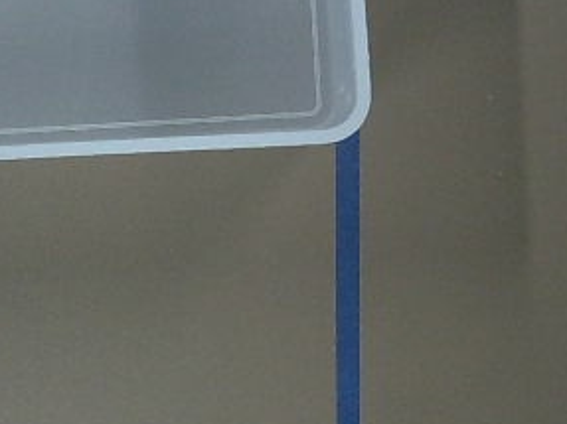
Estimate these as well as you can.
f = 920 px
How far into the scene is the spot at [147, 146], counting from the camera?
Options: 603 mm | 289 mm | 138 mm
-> 289 mm
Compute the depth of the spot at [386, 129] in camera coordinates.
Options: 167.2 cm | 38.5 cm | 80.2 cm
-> 38.5 cm
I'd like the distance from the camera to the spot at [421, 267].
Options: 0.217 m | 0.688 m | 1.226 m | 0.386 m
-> 0.386 m
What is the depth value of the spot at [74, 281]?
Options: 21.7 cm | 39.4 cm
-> 39.4 cm
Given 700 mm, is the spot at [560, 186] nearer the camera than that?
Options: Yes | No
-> Yes
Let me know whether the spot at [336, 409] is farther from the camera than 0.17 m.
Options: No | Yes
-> Yes
